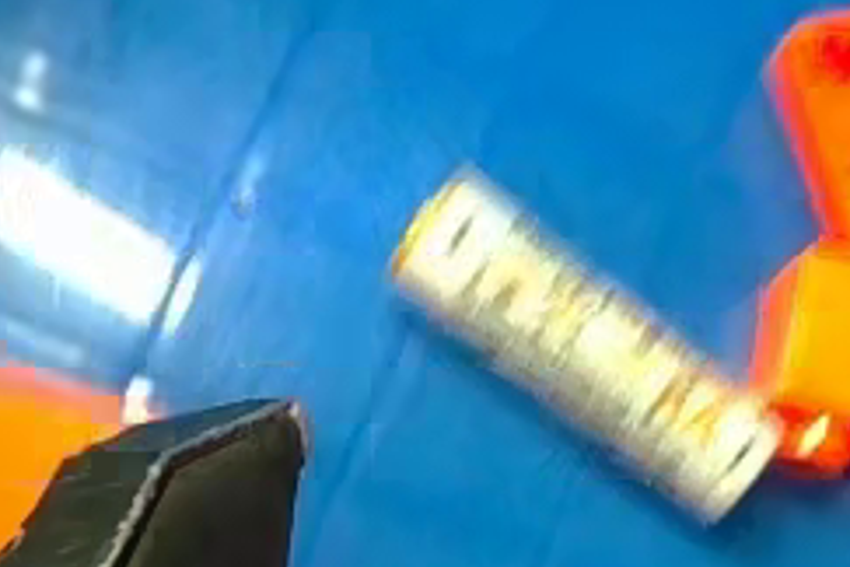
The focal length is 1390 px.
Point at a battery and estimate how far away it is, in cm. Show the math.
Position in the image: (578, 344)
Edge pixels: (414, 214), (753, 484)
Size in the image = √((753 - 414)² + (484 - 214)²) = 433 px
Physical size ≈ 5.0 cm
Depth = focal length × physical size / size in the image = 1390 × 5.0 / 433 = 16.1 cm
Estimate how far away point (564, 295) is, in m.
0.16
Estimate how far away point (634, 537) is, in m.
0.17
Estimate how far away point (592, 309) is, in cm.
16.0
